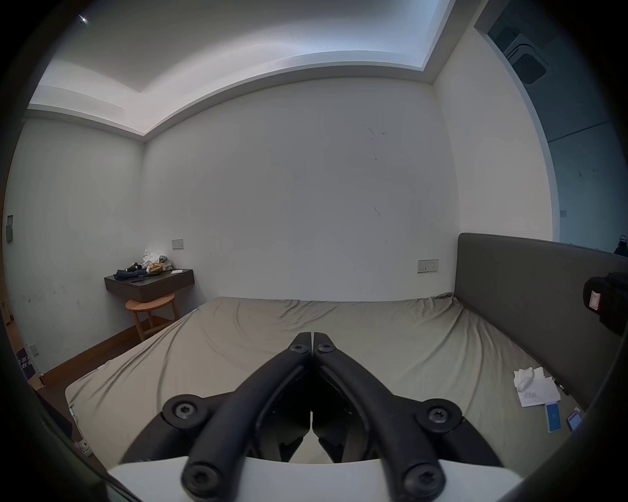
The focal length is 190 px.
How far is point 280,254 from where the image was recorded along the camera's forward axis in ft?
4.51

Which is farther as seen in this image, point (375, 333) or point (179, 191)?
point (179, 191)

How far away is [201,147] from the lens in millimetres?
1366

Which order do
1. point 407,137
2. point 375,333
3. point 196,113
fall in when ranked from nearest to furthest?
point 375,333
point 407,137
point 196,113

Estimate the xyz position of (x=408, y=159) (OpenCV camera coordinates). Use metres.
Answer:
(0.690, -0.676, 1.150)

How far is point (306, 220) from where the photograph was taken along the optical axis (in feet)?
4.32

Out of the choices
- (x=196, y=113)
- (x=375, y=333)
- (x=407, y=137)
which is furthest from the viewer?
(x=196, y=113)

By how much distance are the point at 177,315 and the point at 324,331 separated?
117.5cm

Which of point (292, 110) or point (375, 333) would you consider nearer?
point (375, 333)

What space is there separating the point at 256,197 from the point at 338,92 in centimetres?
110.6

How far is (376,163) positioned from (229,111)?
1404 mm

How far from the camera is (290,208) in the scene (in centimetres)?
132.3

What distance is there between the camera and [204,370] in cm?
59.5

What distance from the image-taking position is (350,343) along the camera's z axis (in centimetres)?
82.8

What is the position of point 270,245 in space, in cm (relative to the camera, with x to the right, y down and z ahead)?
(-32.6, -5.0, 137.5)

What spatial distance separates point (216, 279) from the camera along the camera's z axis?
58.58 inches

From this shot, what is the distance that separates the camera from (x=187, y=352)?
69.3 centimetres

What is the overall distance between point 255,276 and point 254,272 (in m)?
0.04

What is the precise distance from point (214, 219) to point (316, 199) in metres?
0.88

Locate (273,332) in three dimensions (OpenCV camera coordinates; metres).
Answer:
(-0.224, 0.442, 0.949)

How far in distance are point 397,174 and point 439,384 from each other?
1.27 metres

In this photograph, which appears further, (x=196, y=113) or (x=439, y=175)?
(x=196, y=113)

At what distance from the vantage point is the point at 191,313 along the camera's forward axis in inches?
44.58
